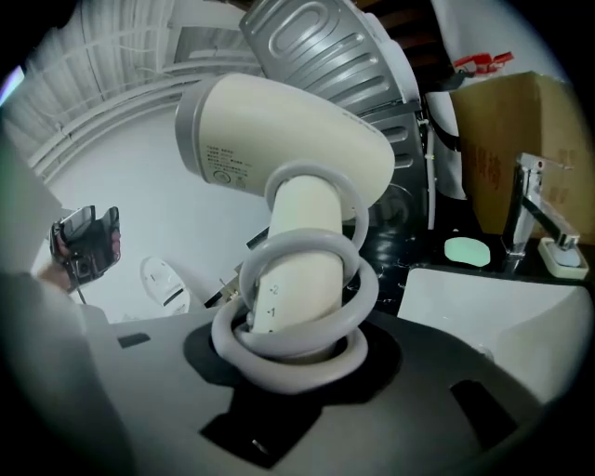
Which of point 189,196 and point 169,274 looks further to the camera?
point 189,196

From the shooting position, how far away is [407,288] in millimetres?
178

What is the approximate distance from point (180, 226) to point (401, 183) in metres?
2.003

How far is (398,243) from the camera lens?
0.866ft

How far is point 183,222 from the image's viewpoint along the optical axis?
141.8 centimetres

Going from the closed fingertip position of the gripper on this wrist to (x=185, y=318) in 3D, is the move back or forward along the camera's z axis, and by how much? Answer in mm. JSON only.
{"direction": "back", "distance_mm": 43}

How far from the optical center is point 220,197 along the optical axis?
169.4cm

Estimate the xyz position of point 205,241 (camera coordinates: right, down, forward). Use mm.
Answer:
(-1131, 94, 1611)

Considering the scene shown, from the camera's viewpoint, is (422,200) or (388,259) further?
(422,200)

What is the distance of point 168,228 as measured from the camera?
4.279ft

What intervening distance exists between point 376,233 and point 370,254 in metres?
0.077

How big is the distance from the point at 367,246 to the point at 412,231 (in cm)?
40.1

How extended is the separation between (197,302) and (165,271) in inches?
19.29

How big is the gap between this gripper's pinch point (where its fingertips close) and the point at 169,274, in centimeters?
177.6

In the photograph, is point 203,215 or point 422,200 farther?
point 203,215

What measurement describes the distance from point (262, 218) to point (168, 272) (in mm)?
1434

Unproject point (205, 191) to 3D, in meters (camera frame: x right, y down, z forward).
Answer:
(-1.126, -0.532, 1.567)

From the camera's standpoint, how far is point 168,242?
51.55 inches

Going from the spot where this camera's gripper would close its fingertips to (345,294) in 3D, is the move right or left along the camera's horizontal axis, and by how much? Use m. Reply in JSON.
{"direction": "right", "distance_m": 0.094}

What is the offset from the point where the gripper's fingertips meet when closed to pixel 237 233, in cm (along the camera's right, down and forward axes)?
(-79.4, -5.4, 177.2)

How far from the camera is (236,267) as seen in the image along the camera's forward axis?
188.4cm

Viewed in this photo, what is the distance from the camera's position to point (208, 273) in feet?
5.350

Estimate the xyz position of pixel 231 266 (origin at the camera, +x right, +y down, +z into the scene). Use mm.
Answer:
(-889, 453, 1830)

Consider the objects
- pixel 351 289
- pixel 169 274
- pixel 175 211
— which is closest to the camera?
pixel 351 289

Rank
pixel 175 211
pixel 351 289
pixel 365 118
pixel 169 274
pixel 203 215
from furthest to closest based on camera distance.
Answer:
pixel 203 215, pixel 175 211, pixel 169 274, pixel 365 118, pixel 351 289

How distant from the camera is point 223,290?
1675 mm

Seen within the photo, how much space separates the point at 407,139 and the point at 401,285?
0.461 meters
